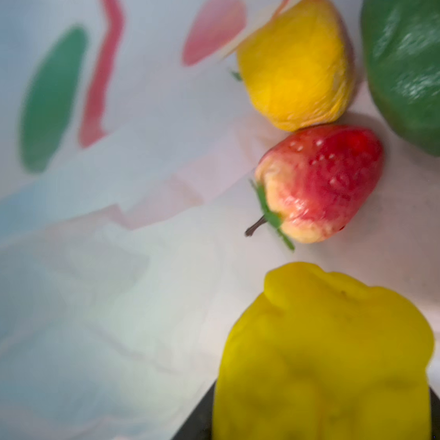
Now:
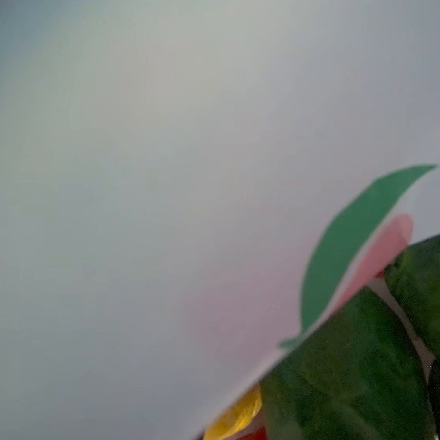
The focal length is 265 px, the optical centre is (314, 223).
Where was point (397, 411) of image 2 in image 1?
moved
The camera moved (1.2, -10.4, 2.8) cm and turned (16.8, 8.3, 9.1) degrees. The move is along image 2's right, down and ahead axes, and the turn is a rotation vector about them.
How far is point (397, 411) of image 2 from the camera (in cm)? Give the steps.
Same point in image 1: it moved, so can't triangulate
Depth ≈ 7.8 cm
